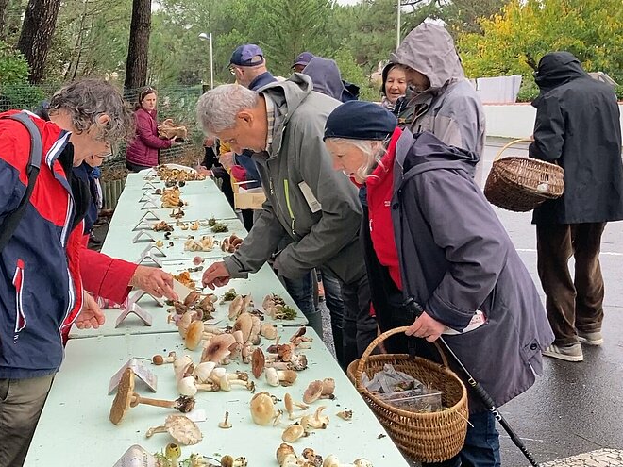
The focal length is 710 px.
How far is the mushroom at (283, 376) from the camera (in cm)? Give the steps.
Edge pixels: (264, 374), (297, 378)
Physical size: about 10.2 cm
Size in pixels = sqrt((297 - 264)^2 + (378 - 374)^2) = 33 px
Distance from the camera = focal length * physical size / size in pixels = 710 * 10.2 / 33 = 219.5 cm
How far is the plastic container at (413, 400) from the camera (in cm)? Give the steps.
Edge pixels: (381, 400), (441, 393)
Physical size: about 19.0 cm
Size in pixels = sqrt((441 - 381)^2 + (400 - 393)^2) = 60 px
Distance from the camera = focal length * physical size / size in pixels = 710 * 19.0 / 60 = 224.8 cm
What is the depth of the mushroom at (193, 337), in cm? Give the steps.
Edge pixels: (198, 320), (190, 350)
Physical size: about 11.1 cm
Size in pixels = sqrt((198 - 190)^2 + (350 - 320)^2) = 31 px
Distance from the camera = focal length * physical size / size in pixels = 710 * 11.1 / 31 = 254.2 cm
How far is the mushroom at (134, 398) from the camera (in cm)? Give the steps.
Edge pixels: (112, 402), (195, 401)
Physical size: about 23.4 cm
Size in pixels = sqrt((195 - 112)^2 + (402 - 401)^2) = 83 px
Distance from the camera = focal length * physical size / size in pixels = 710 * 23.4 / 83 = 200.2 cm
